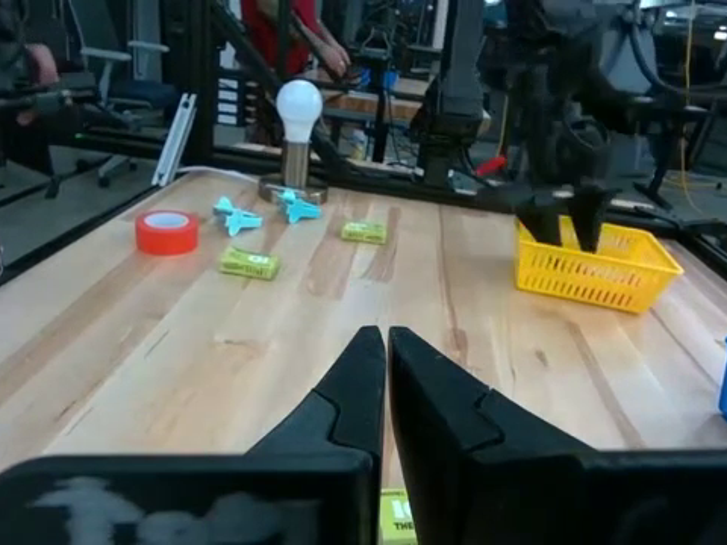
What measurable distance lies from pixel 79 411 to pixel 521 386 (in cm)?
29.8

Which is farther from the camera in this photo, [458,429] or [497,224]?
[497,224]

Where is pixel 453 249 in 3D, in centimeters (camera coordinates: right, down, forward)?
(10.6, -2.8, 58.9)

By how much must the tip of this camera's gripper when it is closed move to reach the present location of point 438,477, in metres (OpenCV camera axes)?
(0.004, 0.012, -0.037)

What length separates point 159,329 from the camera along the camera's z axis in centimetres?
37.0

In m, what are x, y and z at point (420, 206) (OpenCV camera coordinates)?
(0.081, -0.095, 0.712)

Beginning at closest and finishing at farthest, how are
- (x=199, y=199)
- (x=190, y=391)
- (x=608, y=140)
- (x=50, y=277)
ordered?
1. (x=190, y=391)
2. (x=50, y=277)
3. (x=608, y=140)
4. (x=199, y=199)

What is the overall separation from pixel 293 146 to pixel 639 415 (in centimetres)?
49.1

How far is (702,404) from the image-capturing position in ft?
1.243

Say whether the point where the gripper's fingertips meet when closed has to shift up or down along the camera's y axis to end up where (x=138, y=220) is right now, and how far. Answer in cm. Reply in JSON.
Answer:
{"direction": "up", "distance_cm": 7.0}

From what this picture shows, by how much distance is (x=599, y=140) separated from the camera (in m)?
0.443

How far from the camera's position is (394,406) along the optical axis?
0.313ft

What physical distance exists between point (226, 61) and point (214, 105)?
0.064 metres

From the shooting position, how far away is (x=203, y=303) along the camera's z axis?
1.348ft

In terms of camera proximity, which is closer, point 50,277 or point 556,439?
point 556,439

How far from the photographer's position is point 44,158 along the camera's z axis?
296.4 cm

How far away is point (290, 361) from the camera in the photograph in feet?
1.176

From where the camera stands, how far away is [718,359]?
17.38 inches

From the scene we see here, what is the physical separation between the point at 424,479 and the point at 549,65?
46.8 centimetres

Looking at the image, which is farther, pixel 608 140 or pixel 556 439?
pixel 608 140

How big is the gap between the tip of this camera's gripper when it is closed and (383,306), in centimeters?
33.8

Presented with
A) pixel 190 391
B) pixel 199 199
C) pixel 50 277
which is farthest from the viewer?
pixel 199 199

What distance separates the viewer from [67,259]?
0.443 m

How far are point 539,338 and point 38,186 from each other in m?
3.160

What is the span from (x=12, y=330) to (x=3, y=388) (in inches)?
2.54

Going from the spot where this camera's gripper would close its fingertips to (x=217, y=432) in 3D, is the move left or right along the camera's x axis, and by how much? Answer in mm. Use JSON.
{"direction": "left", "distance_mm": 93}

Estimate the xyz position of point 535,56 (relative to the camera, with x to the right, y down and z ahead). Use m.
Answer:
(0.161, -0.203, 0.466)
